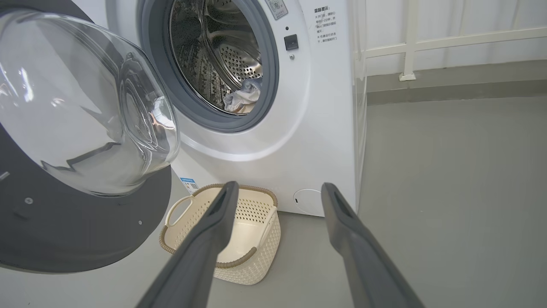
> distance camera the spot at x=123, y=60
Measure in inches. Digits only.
12.2
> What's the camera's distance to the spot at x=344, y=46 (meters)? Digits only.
0.303
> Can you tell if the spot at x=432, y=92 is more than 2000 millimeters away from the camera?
Nope.
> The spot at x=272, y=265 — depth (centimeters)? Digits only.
49.4
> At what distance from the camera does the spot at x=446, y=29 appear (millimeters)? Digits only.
840
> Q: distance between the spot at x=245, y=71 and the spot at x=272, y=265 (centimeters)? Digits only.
60.8
